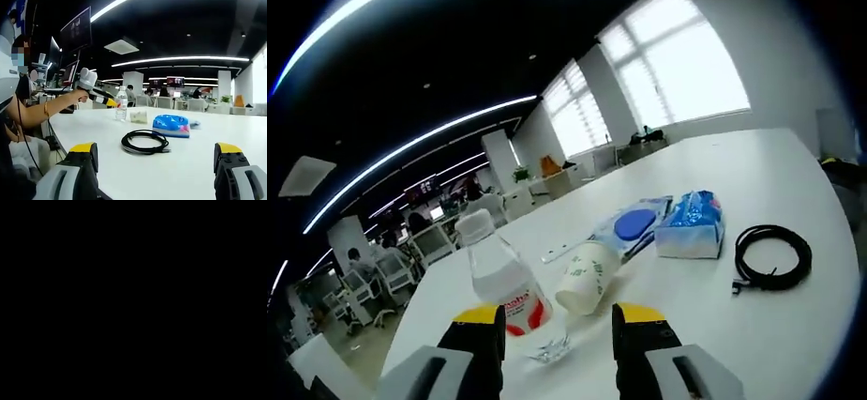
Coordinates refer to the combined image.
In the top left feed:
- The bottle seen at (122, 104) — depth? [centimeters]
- Estimated at 56.8cm.
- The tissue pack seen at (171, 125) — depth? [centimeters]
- Estimated at 36.8cm.
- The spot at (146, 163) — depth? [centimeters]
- Estimated at 19.8cm.
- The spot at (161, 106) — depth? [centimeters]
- Estimated at 299.0cm.
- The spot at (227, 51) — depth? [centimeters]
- Estimated at 253.0cm.
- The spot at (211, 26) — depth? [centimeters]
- Estimated at 182.6cm.
